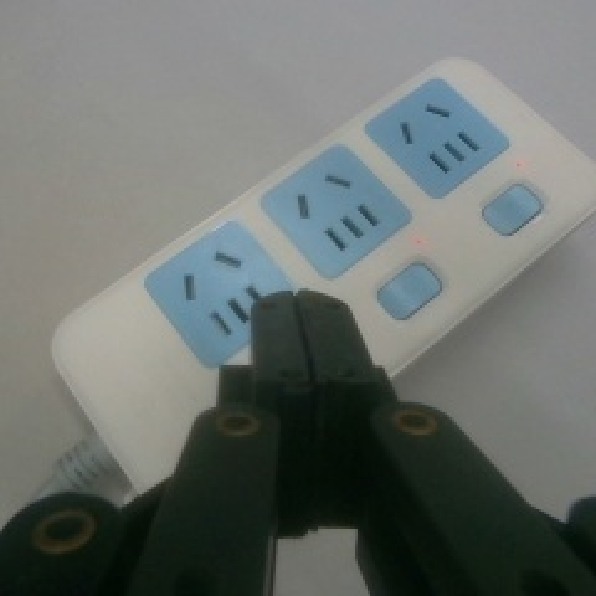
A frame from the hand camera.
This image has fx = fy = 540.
Trimming the picture strip by strip from its bottom, does the power strip survive longer than the blue switch?
=> yes
After spinning the image half a turn, is the blue switch on the left-hand side?
=> yes
Suppose the picture is rotated 270 degrees clockwise. Is the blue switch then in the bottom or top half?
=> top
